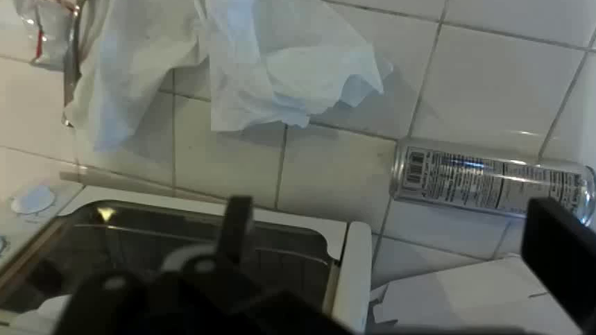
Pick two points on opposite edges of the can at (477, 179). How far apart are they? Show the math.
Real size ≈ 16.5 cm
Endpoints: (393, 166), (594, 198)
Size in the image = √((594 − 393)² + (198 − 166)²) = 204 px
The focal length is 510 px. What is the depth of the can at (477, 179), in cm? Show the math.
Depth = focal length × real size / size in the image = 510 × 16.5 / 204 = 41.2 cm
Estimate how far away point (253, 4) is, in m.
0.42
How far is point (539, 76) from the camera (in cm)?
42.0
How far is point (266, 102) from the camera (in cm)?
43.7
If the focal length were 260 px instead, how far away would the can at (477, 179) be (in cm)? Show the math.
Depth = focal length × real size / size in the image = 260 × 16.5 / 204 = 21.0 cm
